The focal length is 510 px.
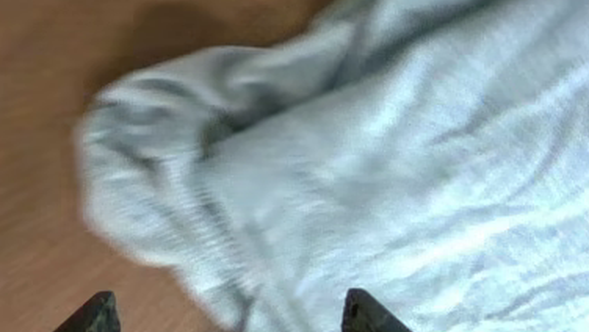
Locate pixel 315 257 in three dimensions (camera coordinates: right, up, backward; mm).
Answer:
(7, -31, -179)

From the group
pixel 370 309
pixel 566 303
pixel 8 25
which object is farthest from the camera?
pixel 566 303

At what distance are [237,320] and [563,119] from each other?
0.436 ft

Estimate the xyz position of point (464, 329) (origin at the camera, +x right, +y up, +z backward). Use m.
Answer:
(0.059, -0.057, -0.190)

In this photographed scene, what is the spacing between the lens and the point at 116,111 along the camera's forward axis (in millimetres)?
174

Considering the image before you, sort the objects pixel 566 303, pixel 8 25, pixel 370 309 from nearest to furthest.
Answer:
pixel 370 309 → pixel 8 25 → pixel 566 303

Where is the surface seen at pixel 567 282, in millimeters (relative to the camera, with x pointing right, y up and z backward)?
(94, -40, -191)

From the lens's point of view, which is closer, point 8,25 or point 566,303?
point 8,25

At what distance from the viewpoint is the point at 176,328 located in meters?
0.190

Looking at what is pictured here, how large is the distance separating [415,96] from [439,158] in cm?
2.3

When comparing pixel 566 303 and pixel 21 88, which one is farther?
pixel 566 303

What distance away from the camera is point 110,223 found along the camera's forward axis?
0.181 metres

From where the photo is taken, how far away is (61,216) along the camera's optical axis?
18.0cm

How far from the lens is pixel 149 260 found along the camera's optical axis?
185 mm

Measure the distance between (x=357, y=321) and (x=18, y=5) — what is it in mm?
158

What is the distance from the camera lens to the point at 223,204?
172 millimetres

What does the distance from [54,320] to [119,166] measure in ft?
0.214

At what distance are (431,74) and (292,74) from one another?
0.153ft

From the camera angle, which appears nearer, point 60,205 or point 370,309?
point 370,309

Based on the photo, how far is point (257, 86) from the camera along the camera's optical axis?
0.178 meters

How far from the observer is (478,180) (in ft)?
0.594

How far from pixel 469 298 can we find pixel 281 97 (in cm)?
9.7

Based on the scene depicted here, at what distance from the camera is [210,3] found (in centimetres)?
17.4
